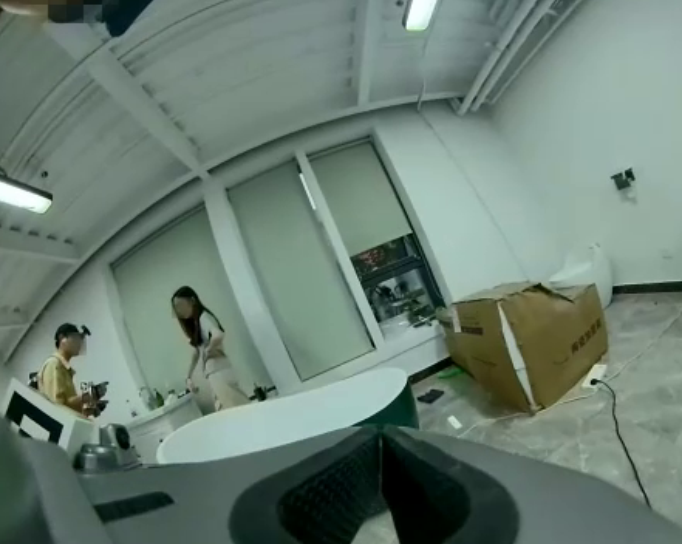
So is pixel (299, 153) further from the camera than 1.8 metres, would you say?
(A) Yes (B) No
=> A
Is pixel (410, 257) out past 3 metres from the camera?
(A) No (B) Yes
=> A
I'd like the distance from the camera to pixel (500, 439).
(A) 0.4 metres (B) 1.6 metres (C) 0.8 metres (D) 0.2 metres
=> C
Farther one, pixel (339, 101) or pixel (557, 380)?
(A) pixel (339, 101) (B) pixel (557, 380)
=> A
